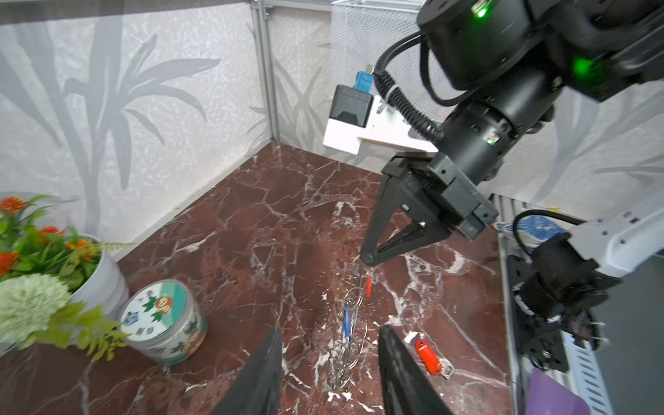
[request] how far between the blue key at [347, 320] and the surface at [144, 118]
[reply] 542 mm.
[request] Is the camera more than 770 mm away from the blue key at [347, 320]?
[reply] No.
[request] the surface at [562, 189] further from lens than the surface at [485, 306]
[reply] Yes.
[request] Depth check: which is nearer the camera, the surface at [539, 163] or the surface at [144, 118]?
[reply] The surface at [144, 118].
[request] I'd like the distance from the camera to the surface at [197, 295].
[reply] 421 mm.
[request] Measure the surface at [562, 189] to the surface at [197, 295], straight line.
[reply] 867 mm.
